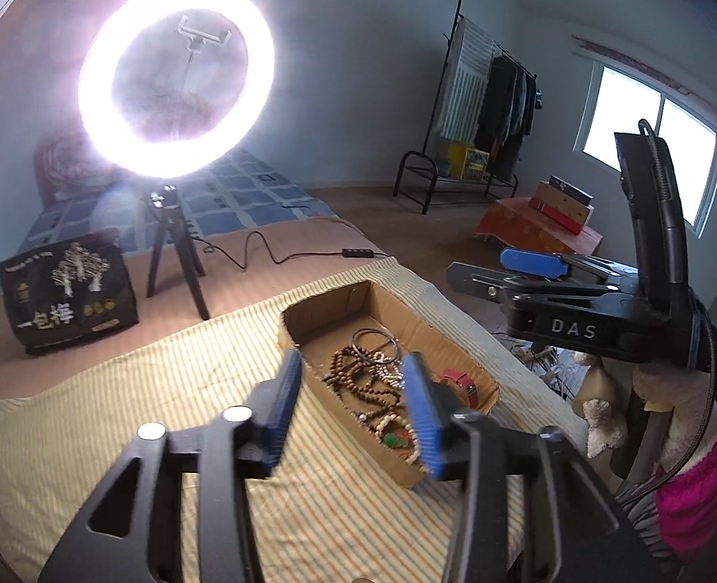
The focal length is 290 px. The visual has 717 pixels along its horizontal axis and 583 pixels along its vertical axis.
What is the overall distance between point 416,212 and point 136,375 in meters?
1.886

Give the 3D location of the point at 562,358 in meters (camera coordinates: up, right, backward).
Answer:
(-0.271, 0.813, -0.945)

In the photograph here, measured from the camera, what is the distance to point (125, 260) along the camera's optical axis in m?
0.460

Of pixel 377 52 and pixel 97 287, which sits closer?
pixel 97 287

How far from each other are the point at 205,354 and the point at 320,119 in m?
1.718

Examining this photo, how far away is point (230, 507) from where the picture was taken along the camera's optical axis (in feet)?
0.147

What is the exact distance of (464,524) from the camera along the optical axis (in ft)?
0.142

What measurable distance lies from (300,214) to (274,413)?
29.86 inches

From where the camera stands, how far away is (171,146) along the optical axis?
0.904 ft

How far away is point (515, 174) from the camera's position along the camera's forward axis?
2748 mm

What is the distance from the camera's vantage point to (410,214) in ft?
6.131

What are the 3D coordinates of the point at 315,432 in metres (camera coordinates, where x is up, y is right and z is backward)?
(-0.160, -0.048, -0.303)

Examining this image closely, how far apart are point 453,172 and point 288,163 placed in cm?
123.9

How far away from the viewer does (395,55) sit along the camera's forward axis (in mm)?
1552

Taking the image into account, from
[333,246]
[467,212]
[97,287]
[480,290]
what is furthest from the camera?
[467,212]

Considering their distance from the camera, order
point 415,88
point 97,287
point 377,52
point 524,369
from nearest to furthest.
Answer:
point 97,287, point 524,369, point 377,52, point 415,88

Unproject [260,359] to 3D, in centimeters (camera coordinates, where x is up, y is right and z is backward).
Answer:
(-9.0, -12.8, -36.7)

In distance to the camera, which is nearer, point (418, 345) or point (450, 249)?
point (418, 345)

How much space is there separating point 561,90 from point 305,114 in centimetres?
279.2

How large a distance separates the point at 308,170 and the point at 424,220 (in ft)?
2.713

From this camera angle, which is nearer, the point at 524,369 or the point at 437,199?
the point at 524,369

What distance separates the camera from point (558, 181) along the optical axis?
151.5cm

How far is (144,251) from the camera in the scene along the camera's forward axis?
1.676 feet
